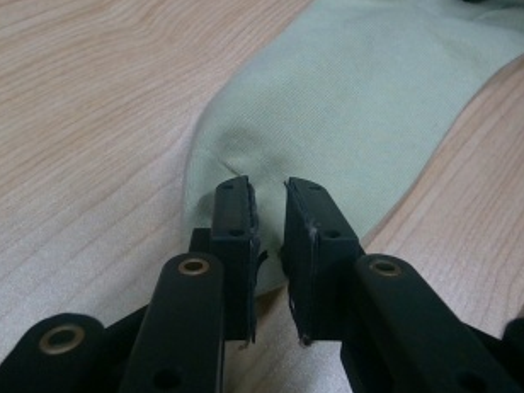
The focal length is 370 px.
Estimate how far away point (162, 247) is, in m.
0.11
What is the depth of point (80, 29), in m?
0.14
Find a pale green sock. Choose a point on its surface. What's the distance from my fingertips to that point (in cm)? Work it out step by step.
Where the fingertips would meet: at (264, 222), depth: about 11.4 cm
Pale green sock: at (334, 113), depth: about 12.1 cm
Ahead = object depth - fingertip depth = 12.1 - 11.4 = 0.7 cm
Right of the fingertips: about 2.4 cm
Down from the fingertips: about -3.5 cm
Distance = sqrt(ahead^2 + right^2 + down^2) = sqrt(0.7^2 + 2.4^2 + (-3.5)^2) = 4.3 cm
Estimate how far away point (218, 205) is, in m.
0.09
